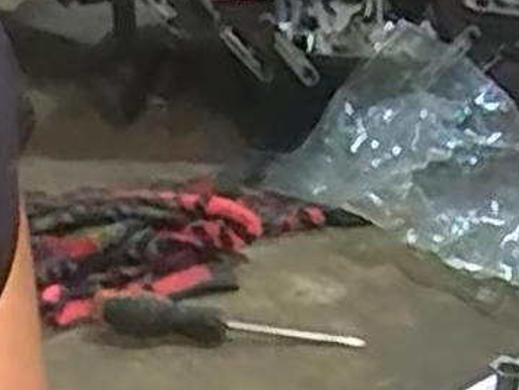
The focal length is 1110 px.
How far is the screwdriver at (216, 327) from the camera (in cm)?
78.8
